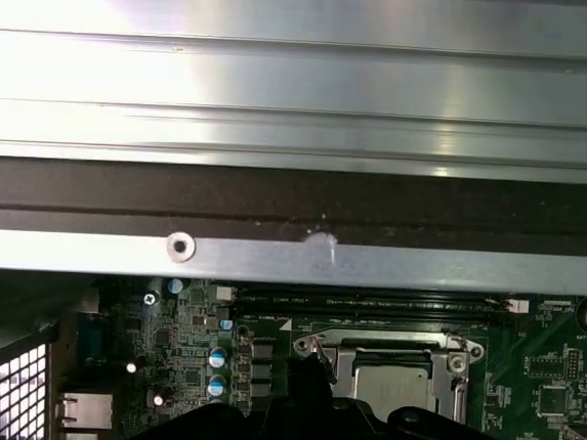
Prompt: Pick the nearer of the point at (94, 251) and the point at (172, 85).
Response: The point at (94, 251).

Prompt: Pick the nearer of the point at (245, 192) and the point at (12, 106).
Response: The point at (245, 192).

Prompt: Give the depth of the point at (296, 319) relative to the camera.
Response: ~0.215 m.

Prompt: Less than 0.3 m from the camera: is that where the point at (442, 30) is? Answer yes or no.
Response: Yes.

